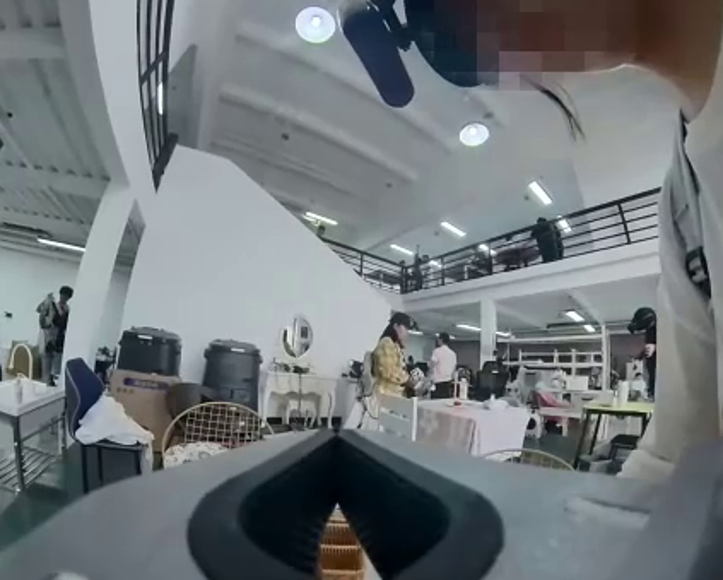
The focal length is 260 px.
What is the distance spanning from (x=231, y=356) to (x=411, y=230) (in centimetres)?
722.4

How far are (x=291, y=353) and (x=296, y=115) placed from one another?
5196 millimetres

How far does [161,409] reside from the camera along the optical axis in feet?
5.541

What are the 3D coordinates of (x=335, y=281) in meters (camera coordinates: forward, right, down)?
(4.002, -0.396, -0.135)

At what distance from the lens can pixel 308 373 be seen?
3382mm

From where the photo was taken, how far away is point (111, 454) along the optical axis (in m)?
0.842

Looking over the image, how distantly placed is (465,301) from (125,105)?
5.772 meters

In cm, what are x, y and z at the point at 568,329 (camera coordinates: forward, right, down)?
(674.0, 622.1, 110.4)

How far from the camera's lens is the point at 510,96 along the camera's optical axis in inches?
162.06

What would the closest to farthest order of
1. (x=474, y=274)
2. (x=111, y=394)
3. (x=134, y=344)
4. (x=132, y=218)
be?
(x=111, y=394), (x=134, y=344), (x=132, y=218), (x=474, y=274)

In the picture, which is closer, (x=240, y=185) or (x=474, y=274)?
(x=240, y=185)

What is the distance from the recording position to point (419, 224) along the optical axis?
26.314 feet

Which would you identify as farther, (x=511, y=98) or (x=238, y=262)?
(x=511, y=98)

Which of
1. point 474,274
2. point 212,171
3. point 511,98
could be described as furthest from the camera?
point 474,274

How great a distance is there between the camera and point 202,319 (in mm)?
2761

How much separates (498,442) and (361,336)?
2825mm

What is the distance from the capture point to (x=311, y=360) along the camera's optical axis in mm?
3537

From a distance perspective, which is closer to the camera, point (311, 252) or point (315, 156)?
point (311, 252)

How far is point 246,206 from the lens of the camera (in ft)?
10.989

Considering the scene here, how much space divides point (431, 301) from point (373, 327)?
2.236 metres

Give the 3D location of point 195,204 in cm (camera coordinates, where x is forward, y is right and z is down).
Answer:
(293.0, -216.6, -116.7)

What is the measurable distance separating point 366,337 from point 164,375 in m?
2.950

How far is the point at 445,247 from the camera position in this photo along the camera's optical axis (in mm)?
9224
